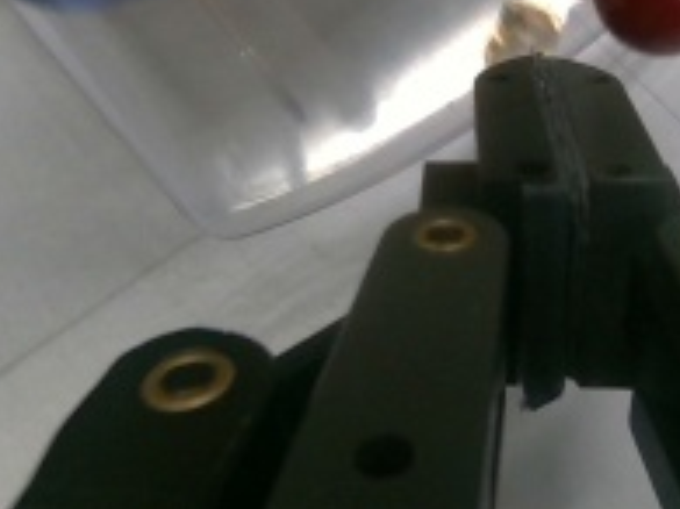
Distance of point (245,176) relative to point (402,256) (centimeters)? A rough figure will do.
Roughly 6 centimeters.

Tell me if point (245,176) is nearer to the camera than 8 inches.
Yes

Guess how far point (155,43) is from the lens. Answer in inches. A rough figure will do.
Roughly 6 inches.

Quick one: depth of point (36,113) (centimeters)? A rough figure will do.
Point (36,113) sits about 14 centimeters away.

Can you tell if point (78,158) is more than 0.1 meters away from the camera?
Yes

